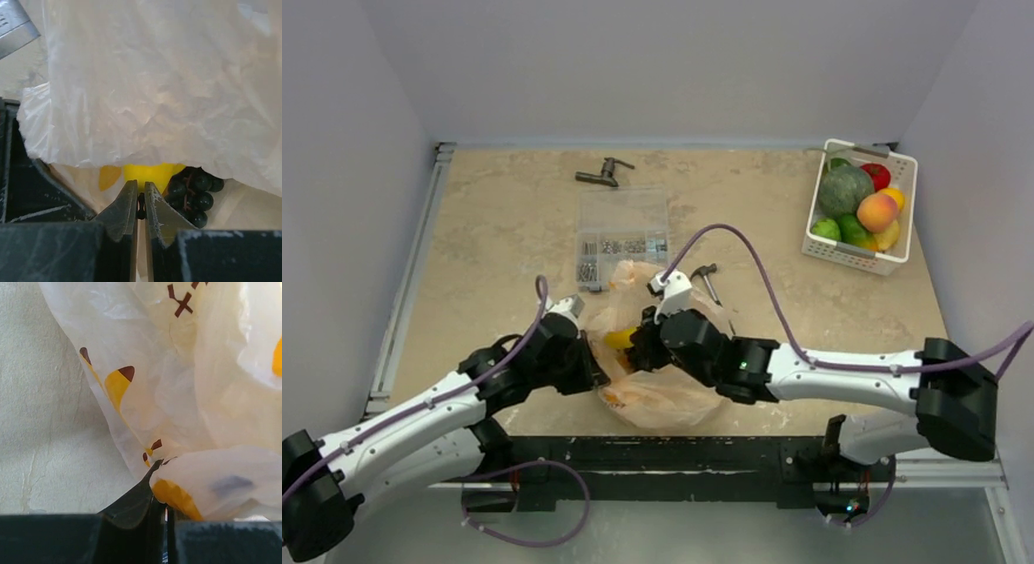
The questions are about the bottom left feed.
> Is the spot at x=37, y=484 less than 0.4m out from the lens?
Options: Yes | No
Yes
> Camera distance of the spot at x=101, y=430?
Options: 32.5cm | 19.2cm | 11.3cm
19.2cm
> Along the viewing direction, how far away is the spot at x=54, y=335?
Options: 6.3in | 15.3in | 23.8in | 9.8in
6.3in
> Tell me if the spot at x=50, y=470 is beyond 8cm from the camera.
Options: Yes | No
Yes
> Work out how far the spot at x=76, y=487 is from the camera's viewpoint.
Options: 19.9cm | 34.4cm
19.9cm
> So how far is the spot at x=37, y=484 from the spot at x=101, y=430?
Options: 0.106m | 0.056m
0.056m
